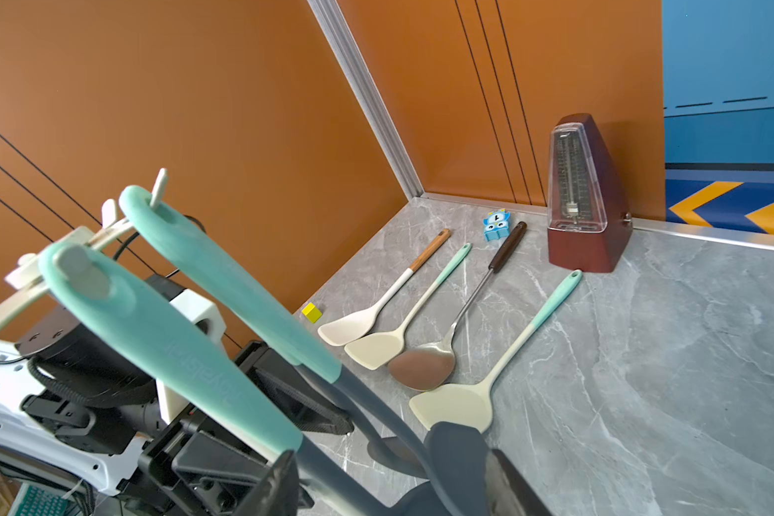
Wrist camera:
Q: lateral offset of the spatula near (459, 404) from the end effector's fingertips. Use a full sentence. The left-right offset of the spatula near (459, 404) with respect to the end effector is 86 mm to the right.
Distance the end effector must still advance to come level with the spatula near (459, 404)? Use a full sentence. Along the tool axis, the spatula near (459, 404) sits beyond the tool tip by 258 mm.
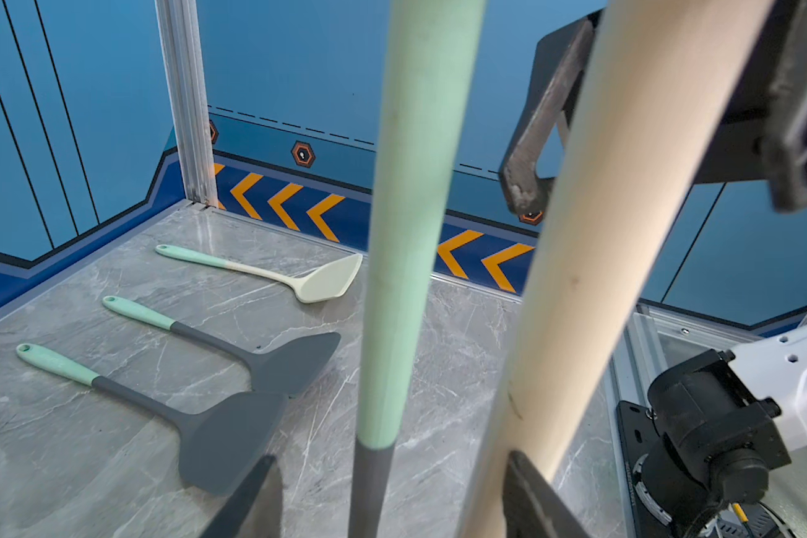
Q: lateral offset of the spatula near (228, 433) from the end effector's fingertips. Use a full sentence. The left-right offset of the spatula near (228, 433) with respect to the end effector is 154 mm to the left.
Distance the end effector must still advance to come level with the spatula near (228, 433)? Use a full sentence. Along the tool axis, the spatula near (228, 433) sits beyond the tool tip by 205 mm.
